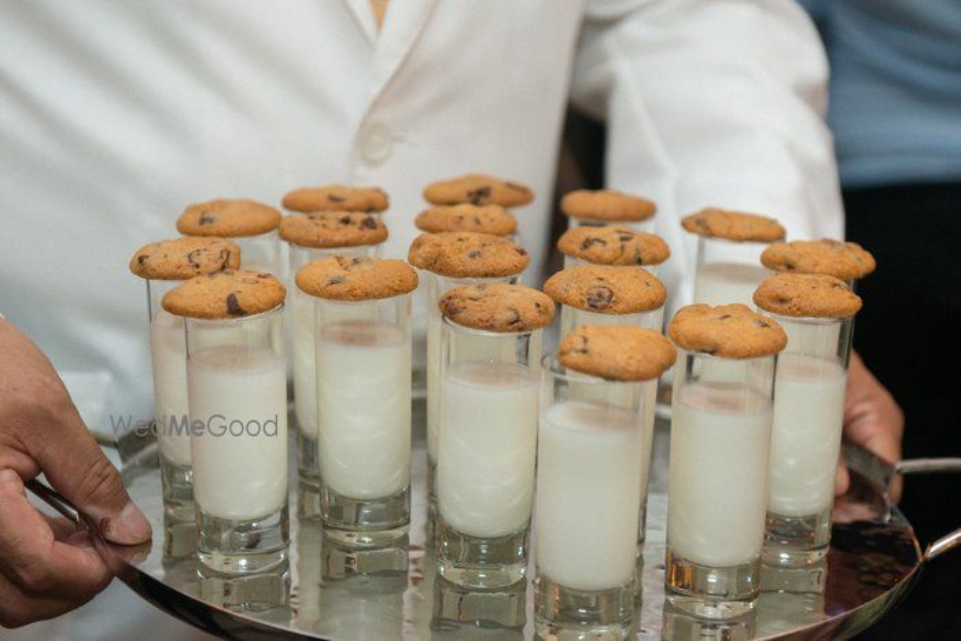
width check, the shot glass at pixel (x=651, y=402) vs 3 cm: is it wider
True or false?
true
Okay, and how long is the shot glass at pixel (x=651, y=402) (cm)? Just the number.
9.6
